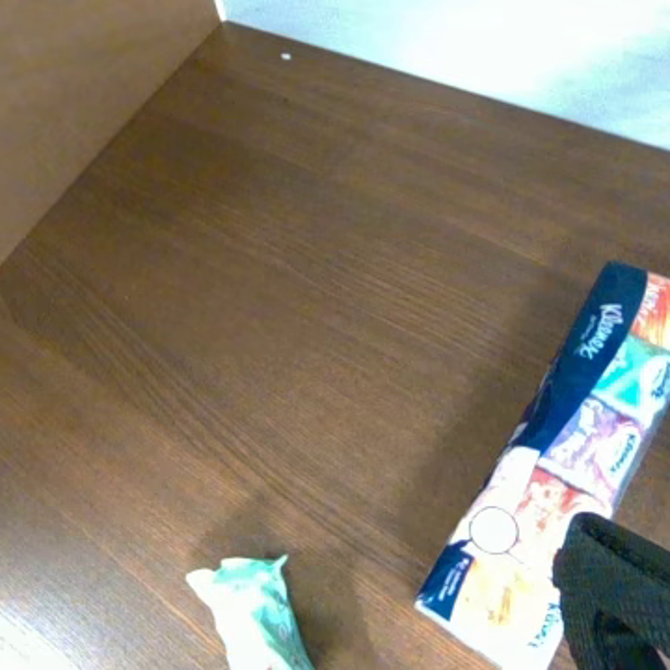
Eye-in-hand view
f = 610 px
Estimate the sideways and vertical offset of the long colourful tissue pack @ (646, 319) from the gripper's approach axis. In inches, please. 10 inches right, then 3 inches down
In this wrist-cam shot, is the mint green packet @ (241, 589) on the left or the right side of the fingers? left
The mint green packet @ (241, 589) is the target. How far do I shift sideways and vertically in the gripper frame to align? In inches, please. 1 inch left, then 9 inches down
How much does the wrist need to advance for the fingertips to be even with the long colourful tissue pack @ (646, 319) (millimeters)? about 280 millimeters
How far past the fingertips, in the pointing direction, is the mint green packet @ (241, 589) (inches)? about 8 inches
